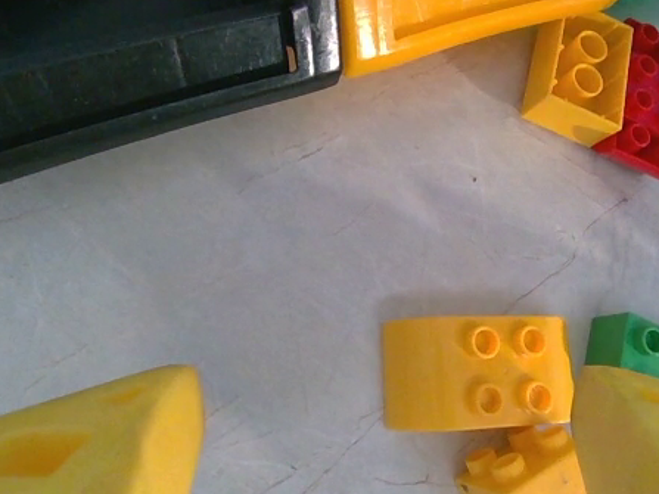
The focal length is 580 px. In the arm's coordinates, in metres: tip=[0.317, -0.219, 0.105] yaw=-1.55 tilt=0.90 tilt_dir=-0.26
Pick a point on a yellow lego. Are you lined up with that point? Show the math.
Yellow lego: at (459, 370)
Spot straight below the gripper: (291, 409)
Gap right in the picture: about 0.044 m
Gap up in the picture: about 0.010 m
Picture right, in the arm's axes = (cos(yaw), sin(yaw)) = (cos(-1.55), sin(-1.55)) = (0.021, -1.000)
Picture up, in the arm's axes = (-sin(yaw), cos(yaw)) = (1.000, 0.021)
Move = gap right * picture right + gap up * picture up = 0.044 * (0.021, -1.000) + 0.010 * (1.000, 0.021) = (0.011, -0.044) m
Goal = tip + move = (0.317, -0.219) + (0.011, -0.044) = (0.328, -0.263) m
Length of the move = sqrt(0.011^2 + (-0.044)^2) = 0.045 m
Lined up (within 0.02 m)? 0.045 >= 0.02, so no
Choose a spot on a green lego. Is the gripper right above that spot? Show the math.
Green lego: at (630, 341)
Spot straight below the gripper: (291, 409)
Gap right in the picture: about 0.106 m
Gap up in the picture: about 0.021 m
Picture right, in the arm's axes = (cos(yaw), sin(yaw)) = (cos(-1.55), sin(-1.55)) = (0.021, -1.000)
Picture up, in the arm's axes = (-sin(yaw), cos(yaw)) = (1.000, 0.021)
Move = gap right * picture right + gap up * picture up = 0.106 * (0.021, -1.000) + 0.021 * (1.000, 0.021) = (0.023, -0.106) m
Goal = tip + move = (0.317, -0.219) + (0.023, -0.106) = (0.340, -0.325) m
Length of the move = sqrt(0.023^2 + (-0.106)^2) = 0.108 m
Lined up (within 0.02 m)? 0.108 >= 0.02, so no
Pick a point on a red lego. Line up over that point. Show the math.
Red lego: at (649, 142)
Spot straight below the gripper: (291, 409)
Gap right in the picture: about 0.128 m
Gap up in the picture: about 0.095 m
Picture right, in the arm's axes = (cos(yaw), sin(yaw)) = (cos(-1.55), sin(-1.55)) = (0.021, -1.000)
Picture up, in the arm's axes = (-sin(yaw), cos(yaw)) = (1.000, 0.021)
Move = gap right * picture right + gap up * picture up = 0.128 * (0.021, -1.000) + 0.095 * (1.000, 0.021) = (0.098, -0.126) m
Goal = tip + move = (0.317, -0.219) + (0.098, -0.126) = (0.415, -0.345) m
Length of the move = sqrt(0.098^2 + (-0.126)^2) = 0.160 m
Lined up before moving (within 0.02 m)? 0.160 >= 0.02, so no
